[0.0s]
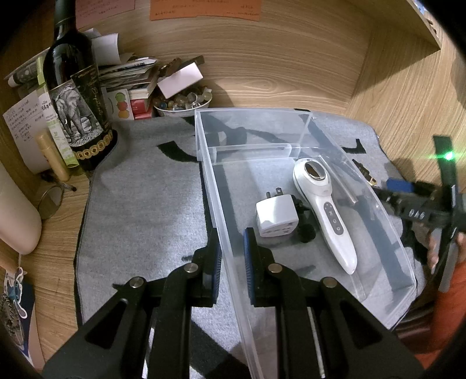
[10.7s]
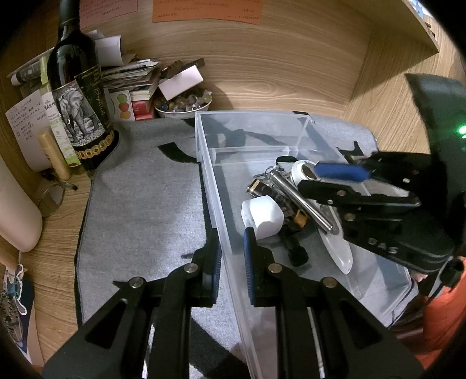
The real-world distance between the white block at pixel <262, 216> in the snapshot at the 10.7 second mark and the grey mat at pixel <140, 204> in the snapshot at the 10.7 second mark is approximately 14.1 cm.
